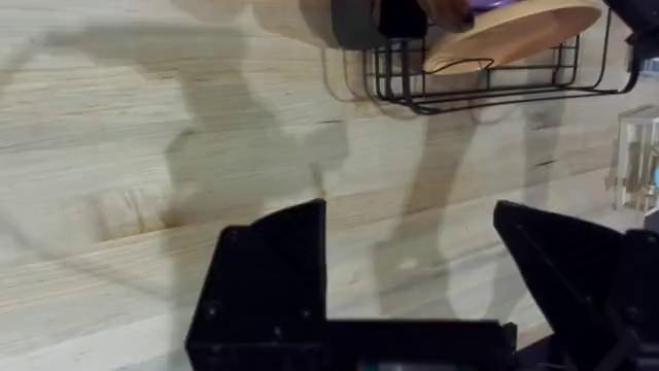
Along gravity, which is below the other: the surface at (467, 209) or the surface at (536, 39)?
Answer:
the surface at (467, 209)
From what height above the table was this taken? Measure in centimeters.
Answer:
around 41cm
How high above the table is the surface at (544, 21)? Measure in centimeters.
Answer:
around 13cm
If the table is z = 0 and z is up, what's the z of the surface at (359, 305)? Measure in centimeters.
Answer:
around 0cm
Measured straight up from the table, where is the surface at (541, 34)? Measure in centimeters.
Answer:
around 11cm
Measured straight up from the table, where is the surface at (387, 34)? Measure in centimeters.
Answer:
around 12cm
